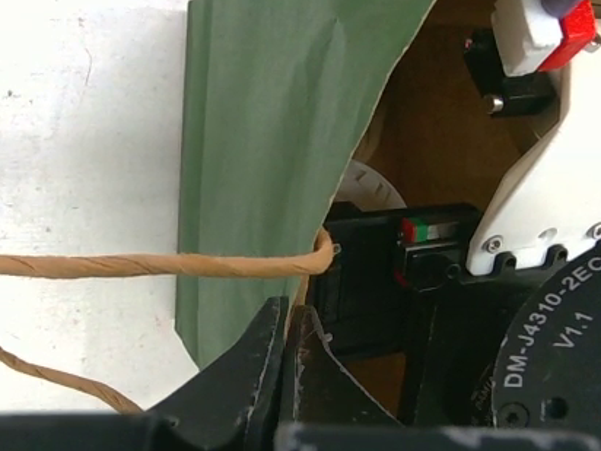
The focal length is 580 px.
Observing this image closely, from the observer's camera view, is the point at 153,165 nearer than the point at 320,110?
No

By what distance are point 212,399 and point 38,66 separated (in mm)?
300

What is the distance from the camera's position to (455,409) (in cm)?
18.2

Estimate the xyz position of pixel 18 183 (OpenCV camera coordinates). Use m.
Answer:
(-0.162, -0.024, 0.331)

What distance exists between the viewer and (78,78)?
337mm

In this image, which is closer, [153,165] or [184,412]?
[184,412]

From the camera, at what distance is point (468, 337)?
0.584ft

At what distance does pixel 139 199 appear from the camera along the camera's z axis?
36.8 centimetres

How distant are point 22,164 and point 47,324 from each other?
0.099 metres

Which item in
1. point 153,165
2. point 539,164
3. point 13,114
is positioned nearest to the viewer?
point 539,164

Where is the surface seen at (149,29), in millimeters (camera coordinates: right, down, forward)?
(-91, -118, 352)

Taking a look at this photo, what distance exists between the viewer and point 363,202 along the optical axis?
11.62 inches

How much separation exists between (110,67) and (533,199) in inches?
10.75

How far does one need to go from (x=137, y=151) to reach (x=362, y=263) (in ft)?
0.755

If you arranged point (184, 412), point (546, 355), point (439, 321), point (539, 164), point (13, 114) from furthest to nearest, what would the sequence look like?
point (13, 114) → point (439, 321) → point (539, 164) → point (546, 355) → point (184, 412)

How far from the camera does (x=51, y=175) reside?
13.37 inches

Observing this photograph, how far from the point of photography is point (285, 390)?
8.8 centimetres

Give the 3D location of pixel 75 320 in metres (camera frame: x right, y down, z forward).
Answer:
(-0.143, 0.060, 0.363)

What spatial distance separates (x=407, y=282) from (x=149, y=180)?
0.243 m

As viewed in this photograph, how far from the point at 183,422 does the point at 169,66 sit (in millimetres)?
322

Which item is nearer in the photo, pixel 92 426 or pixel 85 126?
pixel 92 426

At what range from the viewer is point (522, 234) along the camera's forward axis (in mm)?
165

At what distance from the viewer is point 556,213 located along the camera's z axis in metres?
0.161
